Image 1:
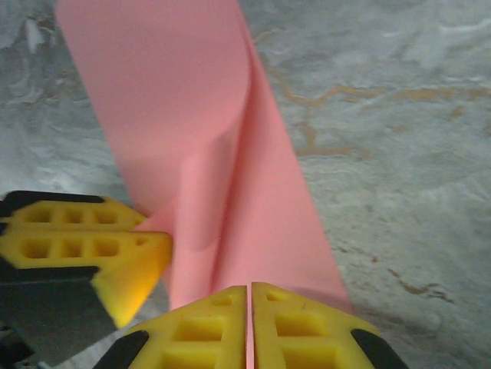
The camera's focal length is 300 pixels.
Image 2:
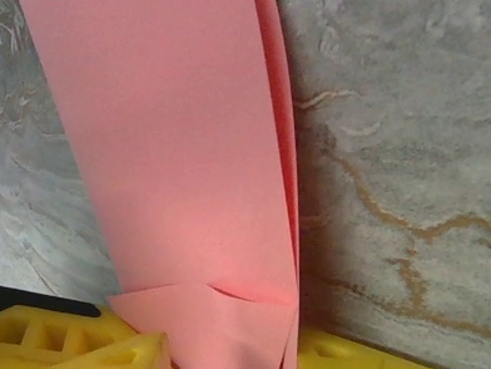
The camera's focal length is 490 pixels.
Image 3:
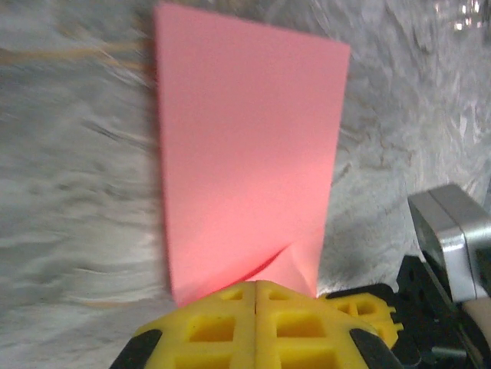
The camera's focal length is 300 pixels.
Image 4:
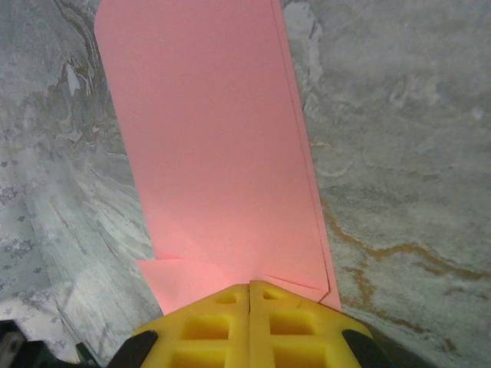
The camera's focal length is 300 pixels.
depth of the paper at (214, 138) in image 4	9 cm
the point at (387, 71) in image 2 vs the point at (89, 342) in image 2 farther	the point at (89, 342) in image 2
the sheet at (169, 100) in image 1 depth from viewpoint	12 cm
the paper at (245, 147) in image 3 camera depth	12 cm
